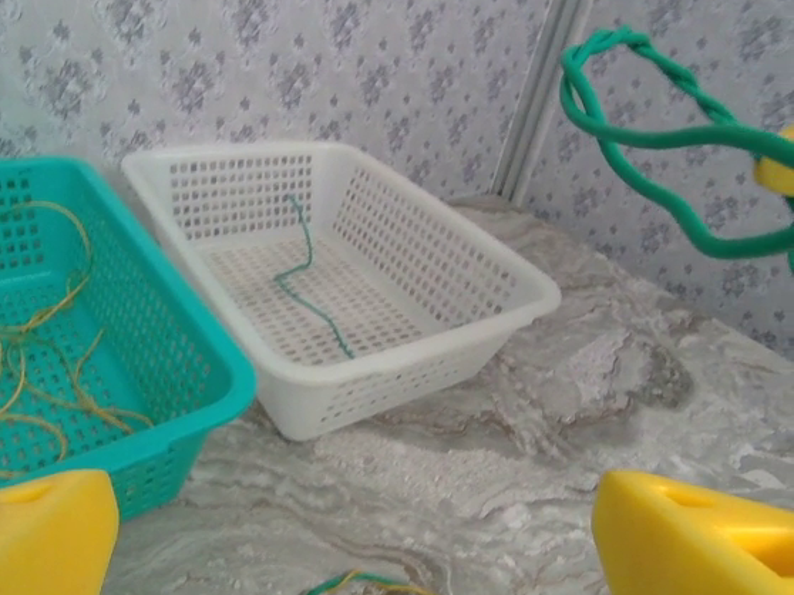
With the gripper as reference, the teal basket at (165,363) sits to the left.
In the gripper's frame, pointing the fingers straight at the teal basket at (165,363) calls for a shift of 12.3 cm to the left and 12.9 cm down.
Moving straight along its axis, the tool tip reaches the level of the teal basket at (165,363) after 24.2 cm.
